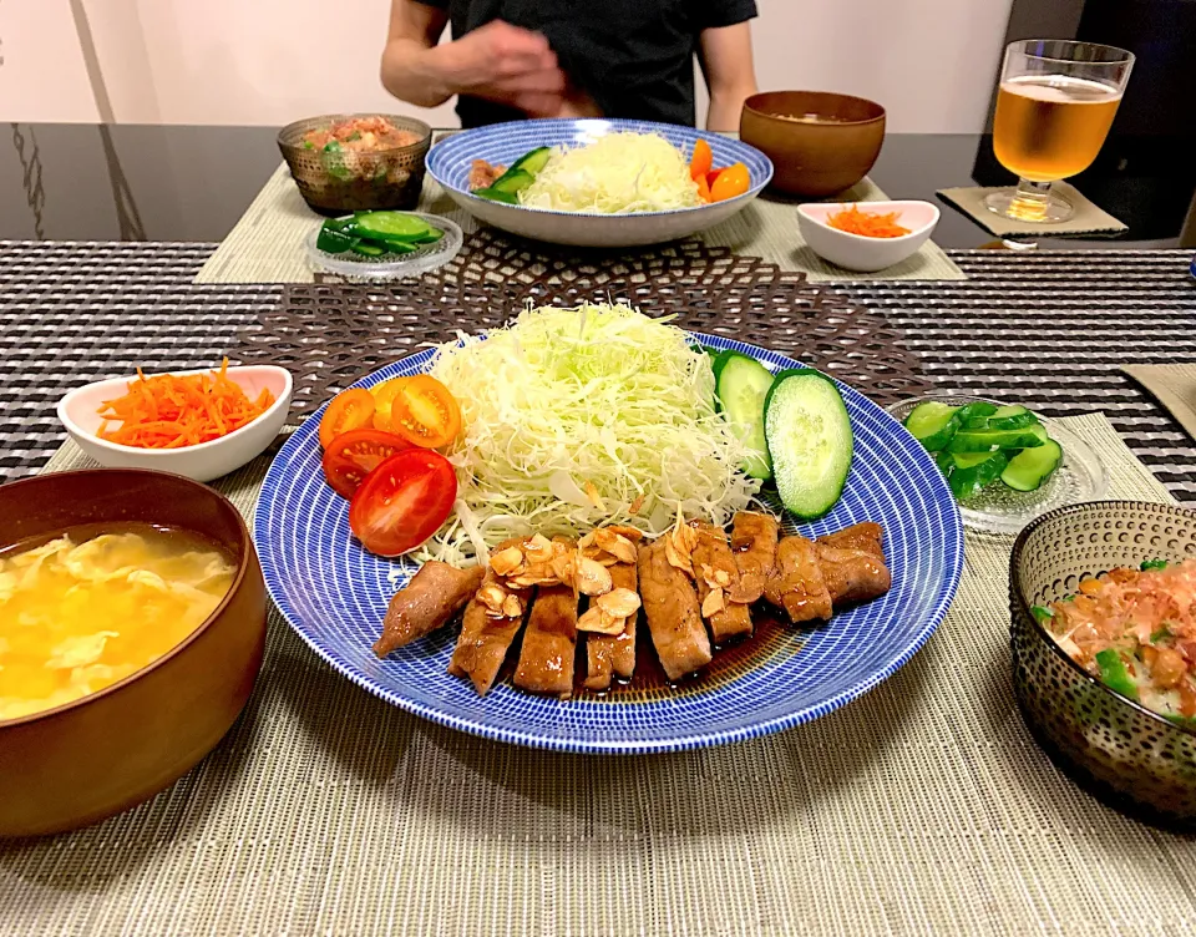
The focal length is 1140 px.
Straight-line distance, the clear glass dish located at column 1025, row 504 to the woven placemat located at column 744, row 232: 33.4 centimetres.
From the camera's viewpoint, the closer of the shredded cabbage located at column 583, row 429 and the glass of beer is the shredded cabbage.
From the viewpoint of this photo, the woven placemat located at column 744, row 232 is 75.5 centimetres away.
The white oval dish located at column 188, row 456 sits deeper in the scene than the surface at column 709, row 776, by 8.3 centimetres.
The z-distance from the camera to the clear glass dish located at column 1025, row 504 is 48.0 centimetres.
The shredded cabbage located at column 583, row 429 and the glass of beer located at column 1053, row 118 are 43.9 centimetres apart.
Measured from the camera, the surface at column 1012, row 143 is 76.1 centimetres away.
